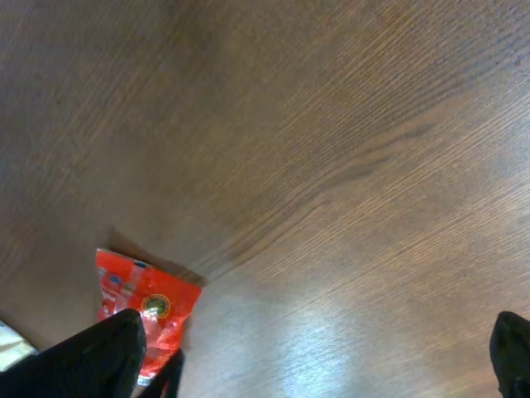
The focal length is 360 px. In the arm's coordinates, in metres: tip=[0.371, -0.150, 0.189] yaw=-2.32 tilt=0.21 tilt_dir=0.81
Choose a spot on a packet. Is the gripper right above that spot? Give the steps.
Packet: at (138, 287)
Spot straight below the gripper: (373, 137)
Offset right in the image ≈ -0.238 m
Offset up in the image ≈ -0.175 m
Image right, in the arm's axes = (cos(yaw), sin(yaw)) = (cos(-2.32), sin(-2.32)) = (-0.681, -0.732)
Image up, in the arm's axes = (-sin(yaw), cos(yaw)) = (0.732, -0.681)
Move = offset right × image right + offset up × image up = -0.238 × (-0.681, -0.732) + (-0.175) × (0.732, -0.681) = (0.034, 0.293) m
Target = tip + move = (0.371, -0.150) + (0.034, 0.293) = (0.405, 0.143) m
Distance to move = √(0.034² + 0.293²) = 0.295 m
Lined up (within 0.02 m)? 0.295 ≥ 0.02, so no
